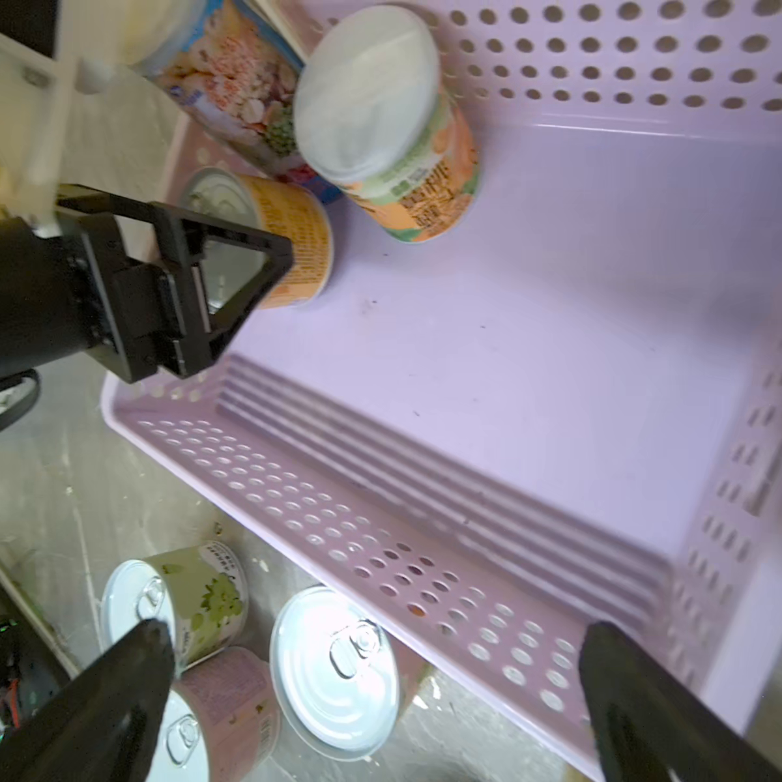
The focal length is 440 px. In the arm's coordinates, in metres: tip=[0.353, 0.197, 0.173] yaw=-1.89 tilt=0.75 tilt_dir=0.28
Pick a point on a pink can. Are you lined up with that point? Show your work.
Pink can: at (221, 712)
Where the gripper would land if lowered straight down: (509, 531)
Error right in the picture ≈ -0.171 m
Error up in the picture ≈ -0.112 m
Picture right, in the arm's axes = (cos(yaw), sin(yaw)) = (cos(-1.89), sin(-1.89)) = (-0.314, -0.949)
Picture up, in the arm's axes = (-sin(yaw), cos(yaw)) = (0.949, -0.314)
Move = error right * picture right + error up * picture up = -0.171 * (-0.314, -0.949) + (-0.112) * (0.949, -0.314) = (-0.053, 0.197) m
Target = tip + move = (0.353, 0.197) + (-0.053, 0.197) = (0.300, 0.394) m
Distance to move = sqrt((-0.053)^2 + 0.197^2) = 0.204 m
Lined up (within 0.02 m)? 0.204 >= 0.02, so no
